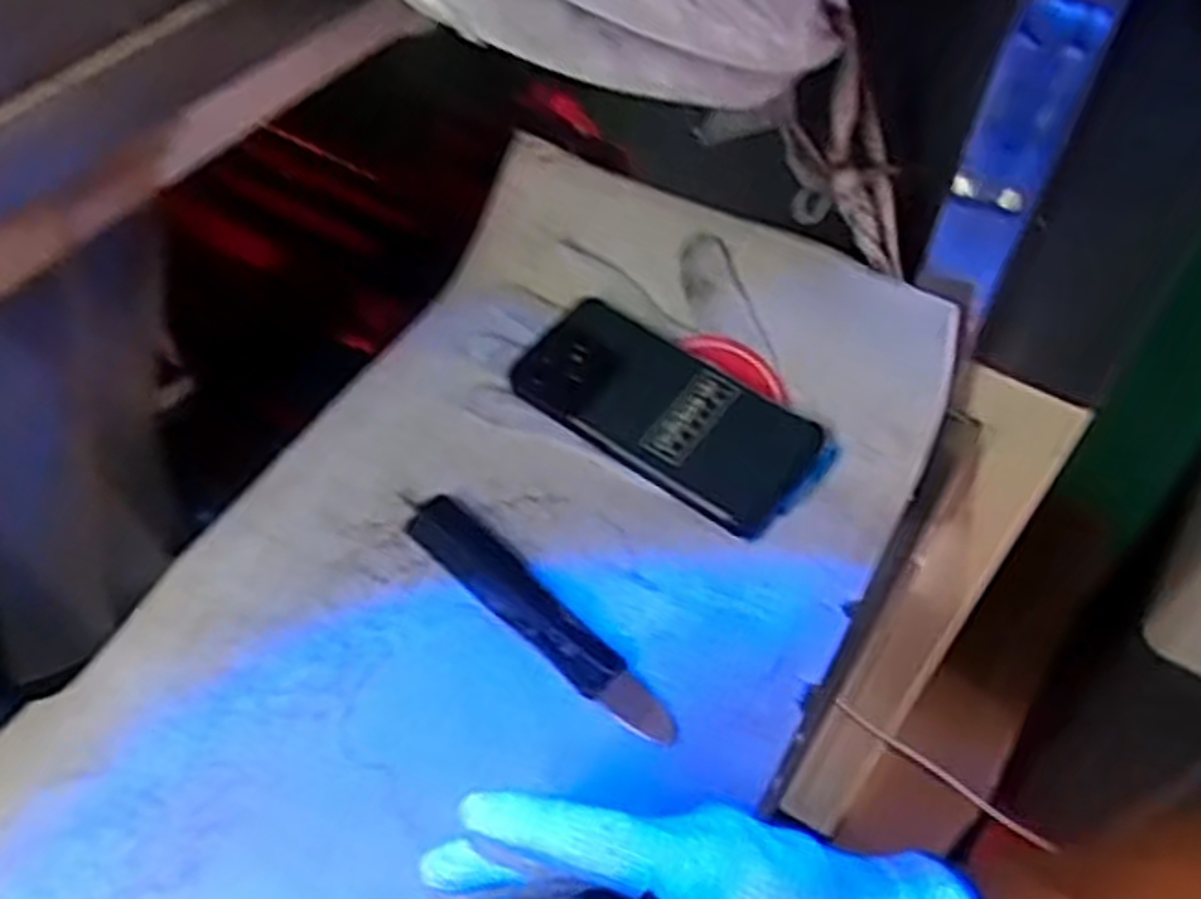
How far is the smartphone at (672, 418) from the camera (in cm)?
58.5
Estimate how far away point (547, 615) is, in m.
0.505
